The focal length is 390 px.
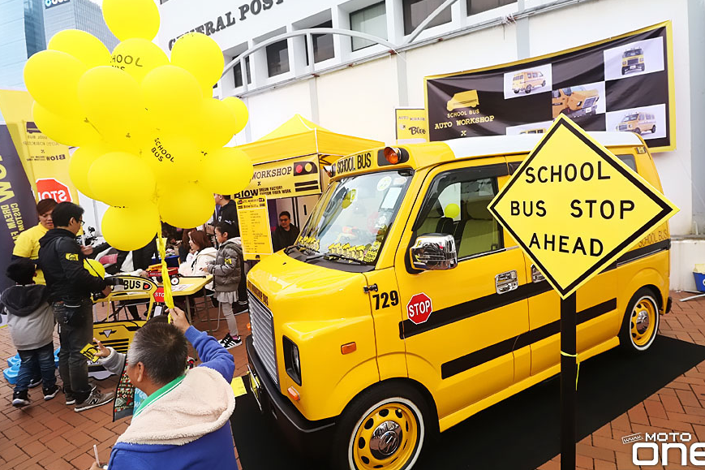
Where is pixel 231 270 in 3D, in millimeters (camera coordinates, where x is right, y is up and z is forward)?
(-1724, -508, 5609)

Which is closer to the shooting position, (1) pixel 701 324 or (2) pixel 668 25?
(1) pixel 701 324

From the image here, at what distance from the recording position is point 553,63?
23.7 ft

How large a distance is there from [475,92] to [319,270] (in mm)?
6729

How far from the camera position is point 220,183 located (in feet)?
10.2

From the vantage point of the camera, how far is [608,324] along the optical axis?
367cm

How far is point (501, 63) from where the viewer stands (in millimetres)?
7958

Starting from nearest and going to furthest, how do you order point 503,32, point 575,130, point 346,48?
point 575,130
point 503,32
point 346,48

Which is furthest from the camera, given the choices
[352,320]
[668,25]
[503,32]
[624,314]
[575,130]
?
[503,32]

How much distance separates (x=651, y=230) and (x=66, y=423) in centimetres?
518

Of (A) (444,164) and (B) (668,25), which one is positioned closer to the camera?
(A) (444,164)

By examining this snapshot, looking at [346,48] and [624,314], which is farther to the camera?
[346,48]

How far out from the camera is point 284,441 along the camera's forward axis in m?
3.36

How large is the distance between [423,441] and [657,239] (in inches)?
130

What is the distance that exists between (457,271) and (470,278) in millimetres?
119

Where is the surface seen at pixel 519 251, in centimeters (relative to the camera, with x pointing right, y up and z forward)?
(133, -13, 312)

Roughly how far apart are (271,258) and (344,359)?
57.4 inches

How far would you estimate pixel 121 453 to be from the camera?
1.32 metres

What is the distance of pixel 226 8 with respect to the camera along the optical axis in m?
13.5

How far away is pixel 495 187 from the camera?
3.12 meters

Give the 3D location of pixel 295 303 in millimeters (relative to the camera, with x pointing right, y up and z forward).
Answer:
(-366, -445, 2541)

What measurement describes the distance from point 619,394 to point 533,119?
18.0 ft

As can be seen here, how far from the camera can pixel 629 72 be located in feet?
21.3
